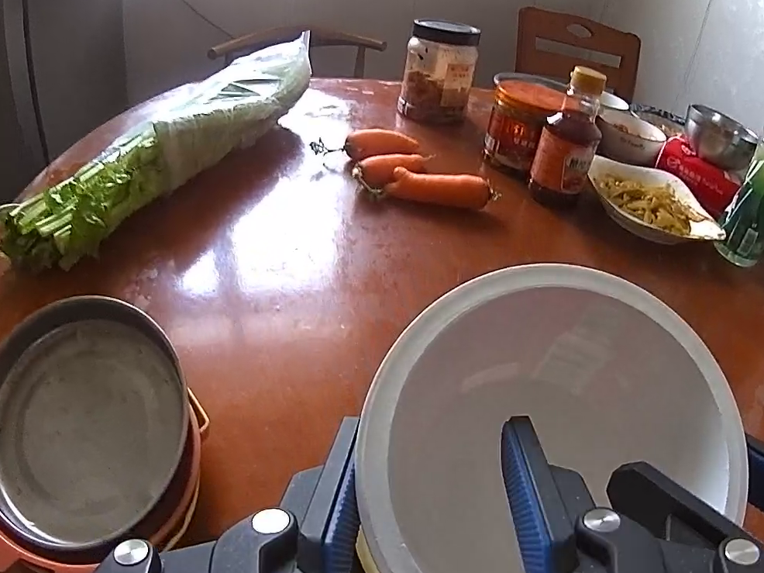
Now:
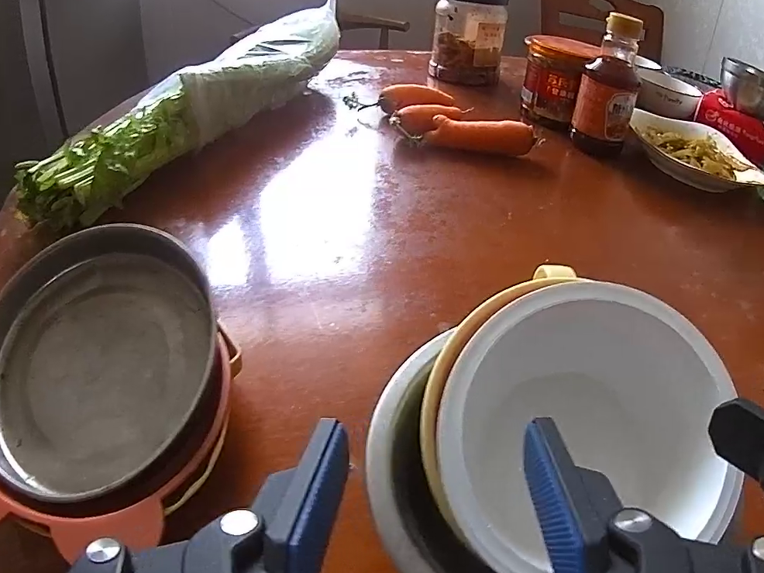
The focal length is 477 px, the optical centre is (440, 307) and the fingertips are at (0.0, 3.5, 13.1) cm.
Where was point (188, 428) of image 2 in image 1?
[168, 494]
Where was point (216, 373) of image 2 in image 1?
[189, 444]
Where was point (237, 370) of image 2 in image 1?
[206, 436]
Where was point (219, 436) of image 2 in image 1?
[192, 500]
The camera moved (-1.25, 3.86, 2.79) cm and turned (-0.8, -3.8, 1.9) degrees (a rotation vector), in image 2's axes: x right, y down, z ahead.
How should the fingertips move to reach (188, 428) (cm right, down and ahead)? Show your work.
Match in image 1: (168, 494)
Lens distortion: too large to triangulate
Estimated depth ≈ 15.3 cm
Right of the camera ≈ -9.2 cm
Down from the camera ≈ 4.4 cm
From the fingertips = (right, down, depth) - fingertips = (-9.2, 4.4, 15.3) - (0.0, 3.5, 13.1) = (-9.2, 0.9, 2.2) cm
Between the fingers? no
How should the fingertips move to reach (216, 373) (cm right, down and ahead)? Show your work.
Match in image 1: (189, 444)
Lens distortion: too large to triangulate
Estimated depth ≈ 17.4 cm
Right of the camera ≈ -8.9 cm
Down from the camera ≈ 2.6 cm
From the fingertips = (right, down, depth) - fingertips = (-8.9, 2.6, 17.4) - (0.0, 3.5, 13.1) = (-8.9, -0.9, 4.3) cm
Between the fingers? no
